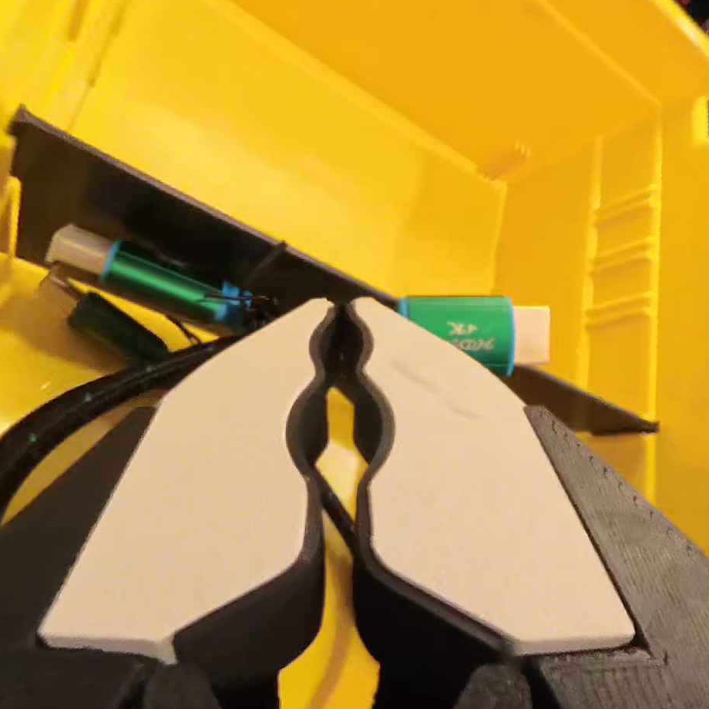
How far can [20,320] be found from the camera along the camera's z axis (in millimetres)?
176

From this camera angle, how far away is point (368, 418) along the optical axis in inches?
3.93

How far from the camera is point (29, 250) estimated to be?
16.7cm

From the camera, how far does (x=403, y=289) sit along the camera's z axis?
0.259 metres

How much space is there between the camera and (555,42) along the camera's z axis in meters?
0.233

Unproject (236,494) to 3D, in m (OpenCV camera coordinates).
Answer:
(-0.015, 0.018, 0.081)

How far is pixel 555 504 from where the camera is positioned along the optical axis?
8.0 cm

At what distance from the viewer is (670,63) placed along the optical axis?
0.766ft

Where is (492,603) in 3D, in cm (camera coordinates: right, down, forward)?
(1.5, 2.7, 6.8)

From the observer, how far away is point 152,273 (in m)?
0.147

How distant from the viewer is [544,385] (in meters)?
0.182
